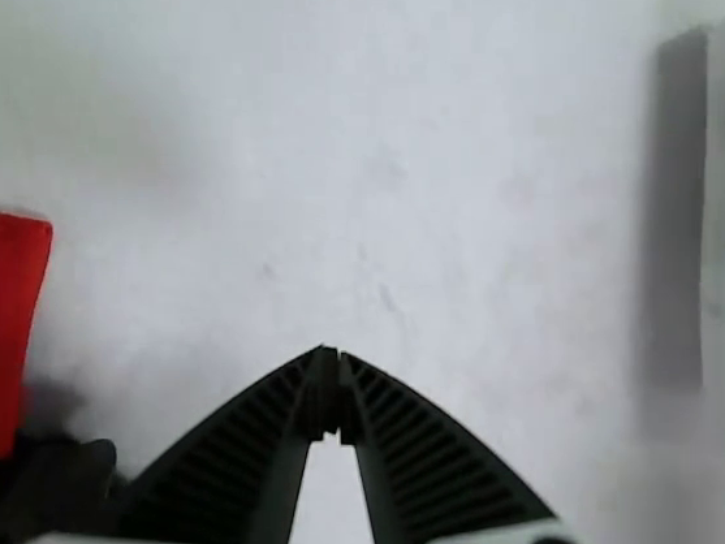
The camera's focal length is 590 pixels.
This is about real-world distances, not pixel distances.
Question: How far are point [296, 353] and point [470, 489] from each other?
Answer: 112 mm

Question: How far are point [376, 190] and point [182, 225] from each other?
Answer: 60 mm

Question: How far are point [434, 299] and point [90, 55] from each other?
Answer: 120 mm

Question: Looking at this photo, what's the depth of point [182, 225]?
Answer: 179 mm

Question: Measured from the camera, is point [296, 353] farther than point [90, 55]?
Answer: yep

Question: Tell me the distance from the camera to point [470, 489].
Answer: 89 mm

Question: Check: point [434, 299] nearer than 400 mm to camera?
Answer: yep

